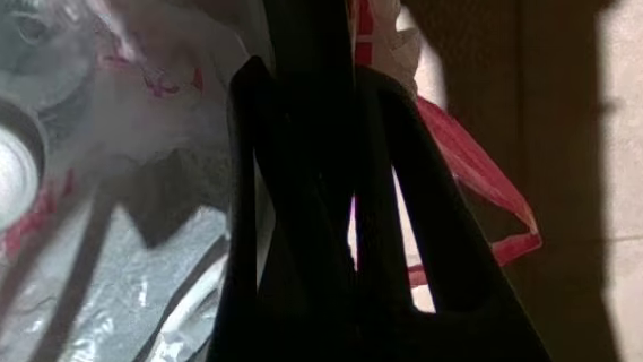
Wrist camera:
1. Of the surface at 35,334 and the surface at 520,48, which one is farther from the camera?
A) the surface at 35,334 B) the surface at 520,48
B
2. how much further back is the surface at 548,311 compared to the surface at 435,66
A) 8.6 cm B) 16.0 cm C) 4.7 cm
A
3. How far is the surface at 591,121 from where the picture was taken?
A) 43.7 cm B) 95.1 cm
A
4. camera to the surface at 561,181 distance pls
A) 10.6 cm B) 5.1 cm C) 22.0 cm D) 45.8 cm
D
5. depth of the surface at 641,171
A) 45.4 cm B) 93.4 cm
A
